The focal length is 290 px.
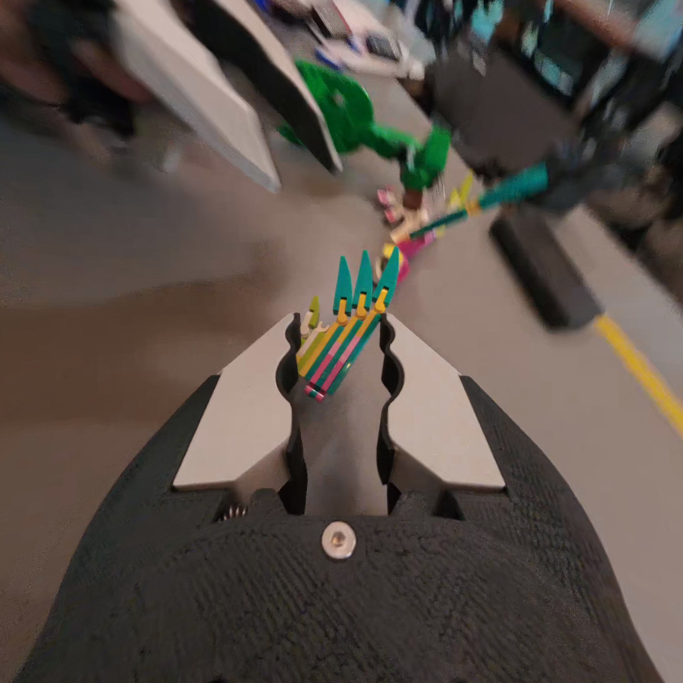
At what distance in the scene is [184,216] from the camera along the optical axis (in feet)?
0.65

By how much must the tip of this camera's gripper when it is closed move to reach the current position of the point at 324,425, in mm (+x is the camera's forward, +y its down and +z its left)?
(12, 62, 10)

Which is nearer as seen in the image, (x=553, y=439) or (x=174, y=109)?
(x=174, y=109)

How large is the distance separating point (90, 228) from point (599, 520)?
0.38 meters

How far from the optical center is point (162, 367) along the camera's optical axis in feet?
0.50

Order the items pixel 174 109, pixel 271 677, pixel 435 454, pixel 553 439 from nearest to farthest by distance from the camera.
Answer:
1. pixel 271 677
2. pixel 435 454
3. pixel 174 109
4. pixel 553 439

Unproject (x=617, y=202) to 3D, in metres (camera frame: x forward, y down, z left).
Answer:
(2.217, -1.075, -2.132)

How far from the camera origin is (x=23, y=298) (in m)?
0.15

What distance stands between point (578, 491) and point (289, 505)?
0.655 ft

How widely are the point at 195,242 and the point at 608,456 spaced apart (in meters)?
0.34

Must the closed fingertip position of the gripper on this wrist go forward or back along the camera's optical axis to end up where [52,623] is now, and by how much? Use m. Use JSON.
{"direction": "back", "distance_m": 0.109}

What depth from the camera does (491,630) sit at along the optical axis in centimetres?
4.1

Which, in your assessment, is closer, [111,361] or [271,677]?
[271,677]

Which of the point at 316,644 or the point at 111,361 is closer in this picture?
the point at 316,644

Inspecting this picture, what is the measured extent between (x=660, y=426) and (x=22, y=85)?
1.646ft

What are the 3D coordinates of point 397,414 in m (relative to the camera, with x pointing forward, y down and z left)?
(0.080, 0.020, -0.015)

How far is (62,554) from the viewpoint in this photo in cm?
11.1

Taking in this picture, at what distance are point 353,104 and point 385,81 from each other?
0.778ft

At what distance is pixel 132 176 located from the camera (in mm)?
201

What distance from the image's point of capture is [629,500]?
0.21m

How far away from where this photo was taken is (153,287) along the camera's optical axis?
17.0 centimetres

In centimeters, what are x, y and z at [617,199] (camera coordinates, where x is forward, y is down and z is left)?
(227.9, -112.7, -219.4)

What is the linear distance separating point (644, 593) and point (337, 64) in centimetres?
57.7

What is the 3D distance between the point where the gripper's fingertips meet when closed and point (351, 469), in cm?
8.5

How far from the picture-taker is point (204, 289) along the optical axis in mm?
179

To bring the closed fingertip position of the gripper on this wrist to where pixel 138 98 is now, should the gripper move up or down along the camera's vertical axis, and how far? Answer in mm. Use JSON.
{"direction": "up", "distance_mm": 90}

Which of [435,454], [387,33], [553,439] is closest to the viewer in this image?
[435,454]
